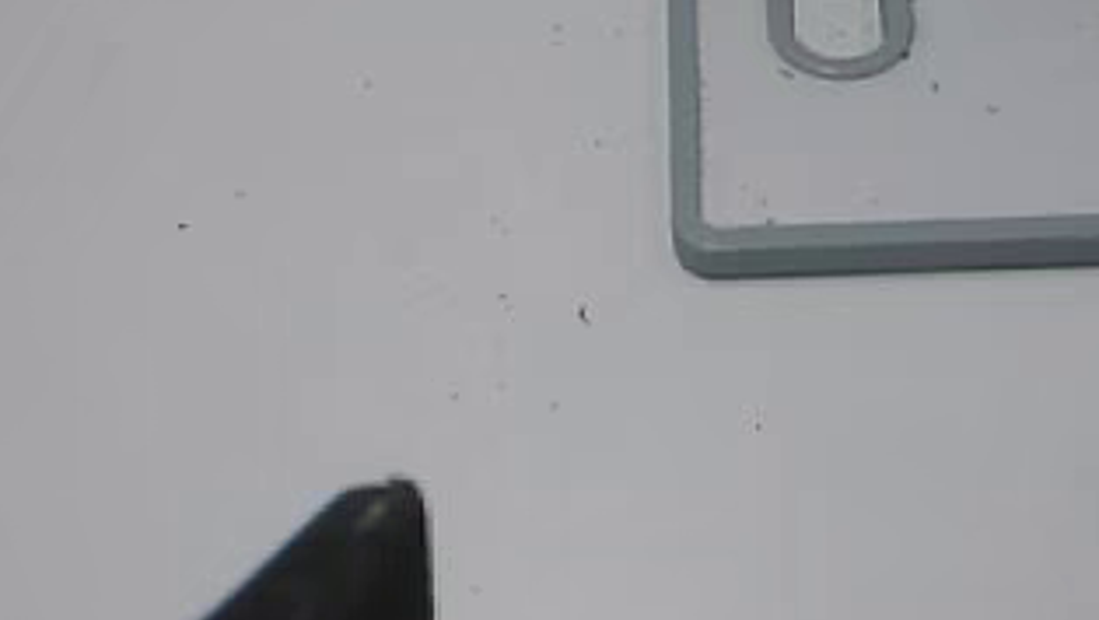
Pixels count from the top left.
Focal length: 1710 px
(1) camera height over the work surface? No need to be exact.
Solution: 14 in
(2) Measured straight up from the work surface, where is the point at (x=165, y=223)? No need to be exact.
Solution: 0 in
